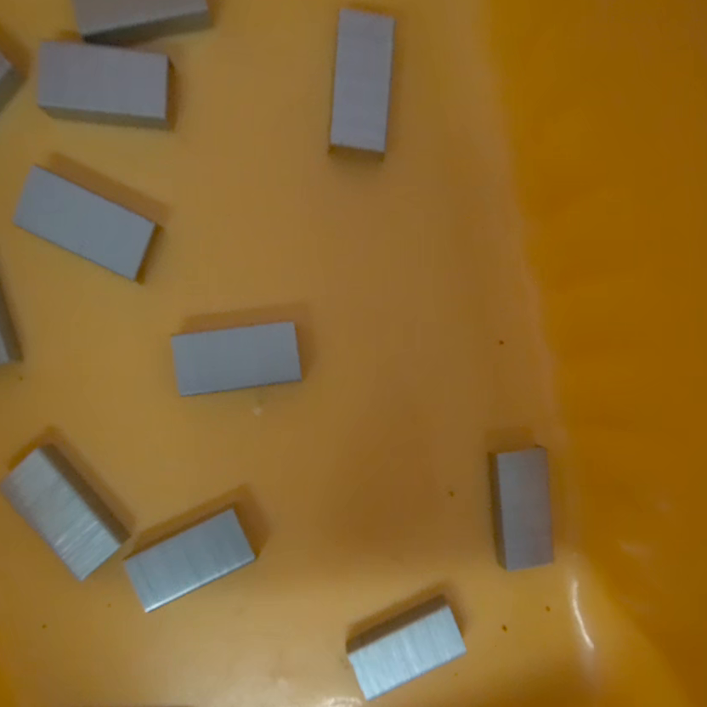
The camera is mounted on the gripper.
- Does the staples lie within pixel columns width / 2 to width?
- no
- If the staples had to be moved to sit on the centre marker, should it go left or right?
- right
